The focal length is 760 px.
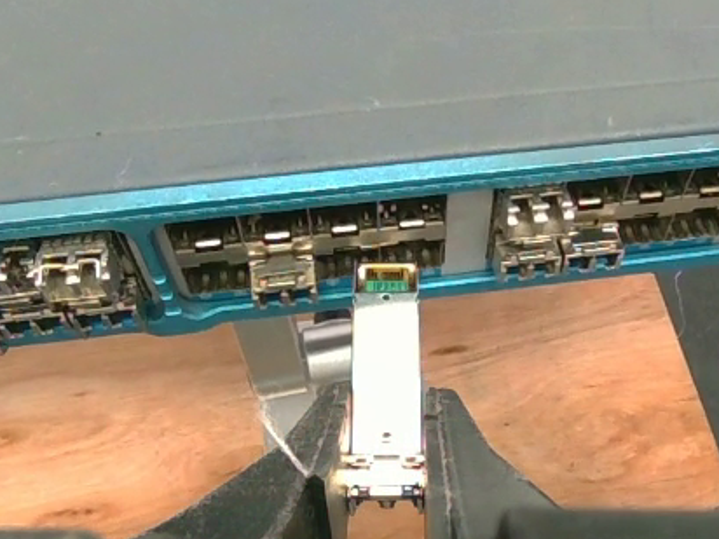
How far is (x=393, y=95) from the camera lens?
163mm

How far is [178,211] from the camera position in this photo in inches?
5.83

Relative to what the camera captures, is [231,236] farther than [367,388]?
Yes

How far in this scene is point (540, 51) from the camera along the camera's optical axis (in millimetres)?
170

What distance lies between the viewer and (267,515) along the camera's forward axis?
0.268 feet

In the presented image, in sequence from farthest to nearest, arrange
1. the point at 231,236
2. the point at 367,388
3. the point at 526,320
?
the point at 526,320 → the point at 231,236 → the point at 367,388

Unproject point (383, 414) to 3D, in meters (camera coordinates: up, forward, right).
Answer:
(-0.027, 0.137, 0.005)

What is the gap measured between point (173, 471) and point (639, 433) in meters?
0.276

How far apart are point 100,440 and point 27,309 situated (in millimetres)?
313

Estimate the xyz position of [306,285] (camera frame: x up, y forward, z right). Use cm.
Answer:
(-0.4, 16.2, -1.1)

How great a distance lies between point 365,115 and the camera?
0.521 ft

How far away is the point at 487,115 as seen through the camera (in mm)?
157

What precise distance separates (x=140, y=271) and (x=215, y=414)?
0.999 feet

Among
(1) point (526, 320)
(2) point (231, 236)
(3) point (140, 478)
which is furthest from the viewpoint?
(1) point (526, 320)

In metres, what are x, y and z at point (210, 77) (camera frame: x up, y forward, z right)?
(0.041, 0.168, -0.031)

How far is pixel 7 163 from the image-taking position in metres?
0.155

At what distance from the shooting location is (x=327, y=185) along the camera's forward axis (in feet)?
0.484

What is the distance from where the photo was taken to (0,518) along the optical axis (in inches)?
16.78

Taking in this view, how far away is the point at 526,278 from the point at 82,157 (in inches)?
3.79

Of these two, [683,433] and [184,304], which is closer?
[184,304]

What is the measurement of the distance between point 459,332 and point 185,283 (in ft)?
1.077

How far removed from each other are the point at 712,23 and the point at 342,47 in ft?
0.285
